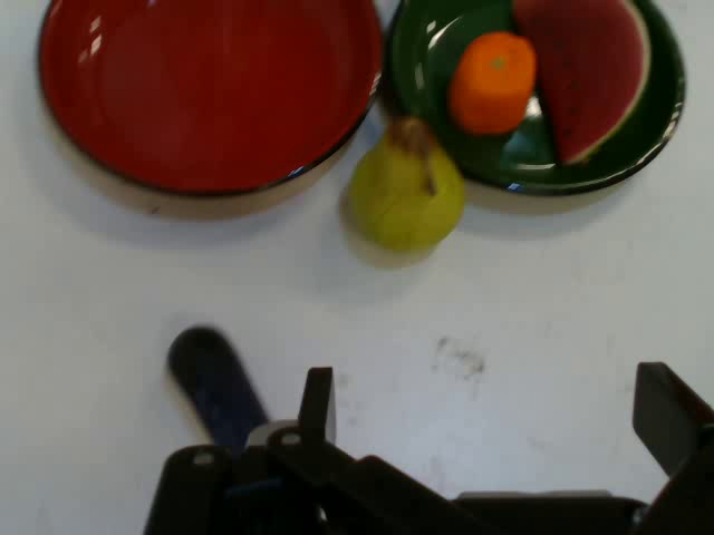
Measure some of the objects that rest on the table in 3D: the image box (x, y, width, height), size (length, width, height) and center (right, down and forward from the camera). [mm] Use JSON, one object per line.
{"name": "green pear", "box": [348, 118, 116, 134], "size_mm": [72, 58, 90], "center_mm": [30, -43, 440]}

